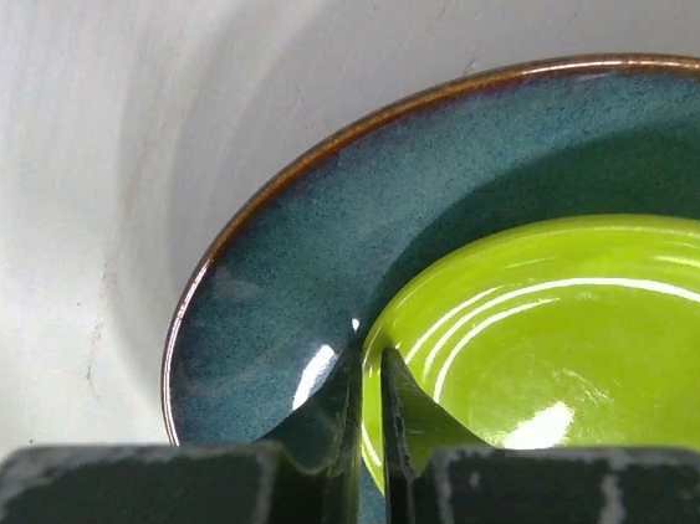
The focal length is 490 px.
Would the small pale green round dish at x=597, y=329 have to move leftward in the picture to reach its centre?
Yes

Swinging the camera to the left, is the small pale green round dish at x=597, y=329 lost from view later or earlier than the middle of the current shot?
Earlier

